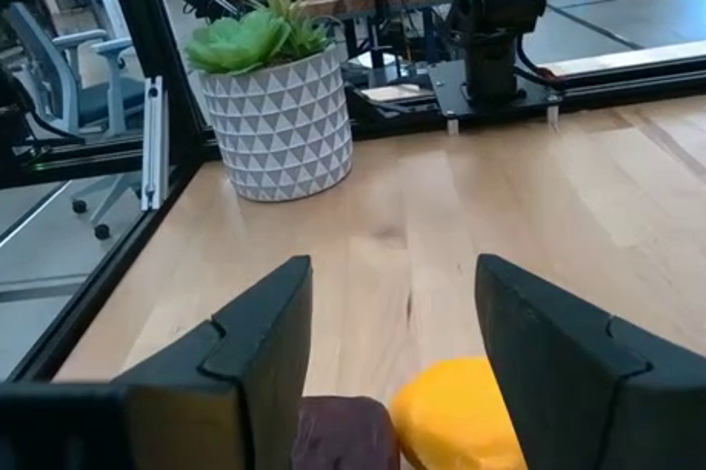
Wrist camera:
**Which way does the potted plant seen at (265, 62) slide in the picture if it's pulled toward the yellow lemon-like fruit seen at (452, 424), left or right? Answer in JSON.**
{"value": "right"}

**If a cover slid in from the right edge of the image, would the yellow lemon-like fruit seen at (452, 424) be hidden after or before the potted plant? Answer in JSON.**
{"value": "before"}

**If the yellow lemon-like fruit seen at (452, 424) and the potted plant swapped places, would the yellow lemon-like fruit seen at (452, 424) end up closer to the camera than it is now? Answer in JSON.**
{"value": "no"}

